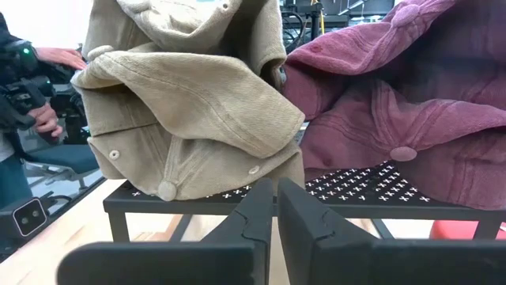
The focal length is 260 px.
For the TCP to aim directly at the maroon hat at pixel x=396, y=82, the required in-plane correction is 13.8 cm right and 2.2 cm up.
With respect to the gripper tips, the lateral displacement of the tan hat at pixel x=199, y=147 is 5.6 cm left.
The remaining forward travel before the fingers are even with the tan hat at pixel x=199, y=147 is 11.0 cm.
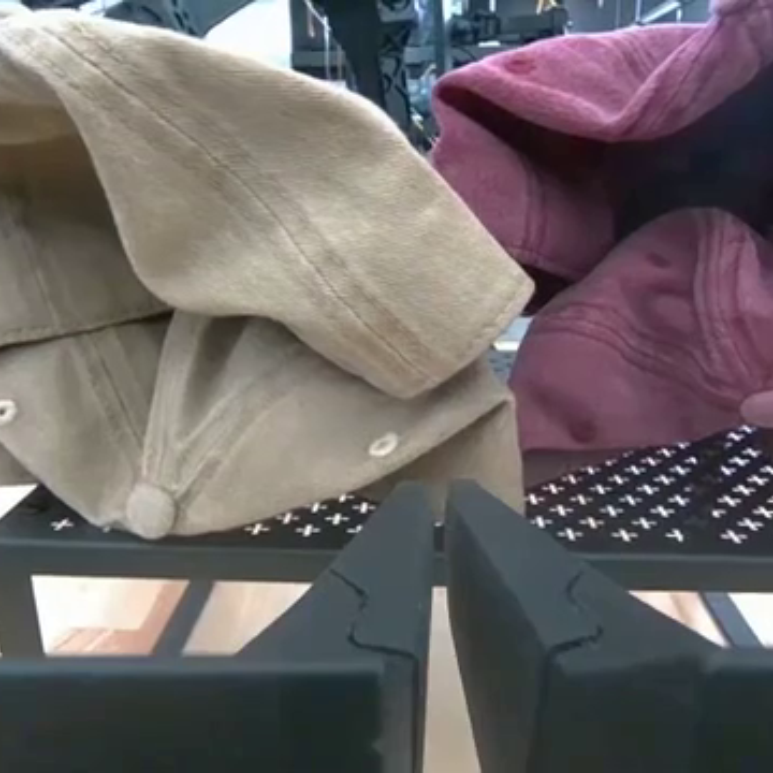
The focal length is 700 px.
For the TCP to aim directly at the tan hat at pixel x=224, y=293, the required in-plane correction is 5.3 cm left and 1.4 cm up.
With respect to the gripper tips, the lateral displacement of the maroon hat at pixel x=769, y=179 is 13.7 cm right.
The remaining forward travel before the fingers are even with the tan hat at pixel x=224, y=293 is 9.1 cm.
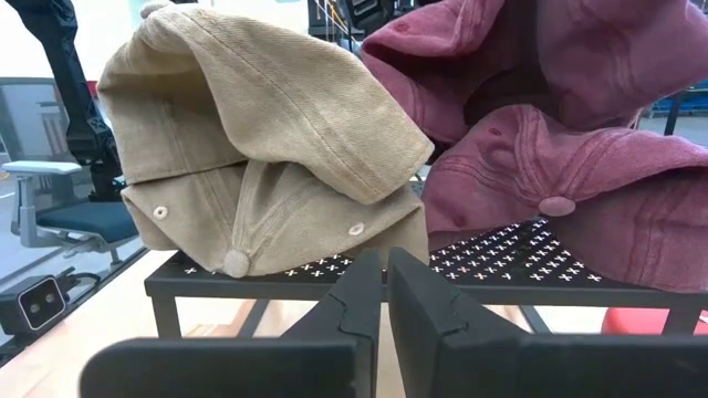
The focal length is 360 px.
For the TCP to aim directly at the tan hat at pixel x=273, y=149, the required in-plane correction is 5.2 cm left and 1.5 cm up.
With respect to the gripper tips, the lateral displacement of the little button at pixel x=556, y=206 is 12.0 cm right.
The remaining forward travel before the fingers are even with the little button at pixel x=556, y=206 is 11.7 cm.
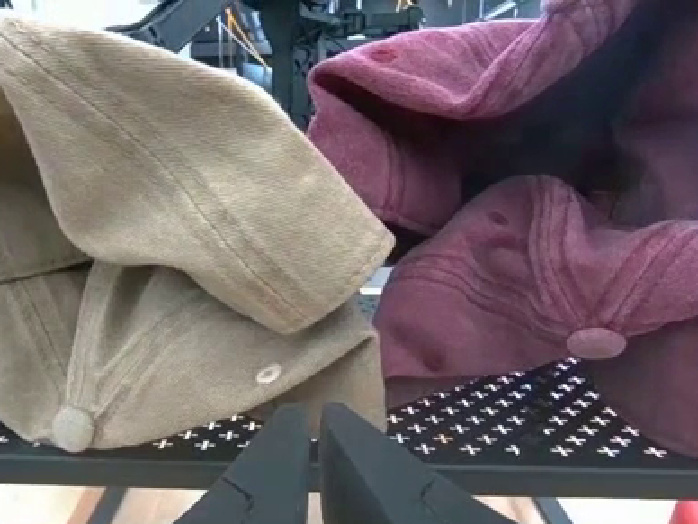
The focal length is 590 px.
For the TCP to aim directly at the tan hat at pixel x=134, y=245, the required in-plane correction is 5.2 cm left and 1.4 cm up.
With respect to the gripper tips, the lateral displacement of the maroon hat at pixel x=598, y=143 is 14.2 cm right.
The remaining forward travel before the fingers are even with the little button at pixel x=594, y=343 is 11.7 cm.
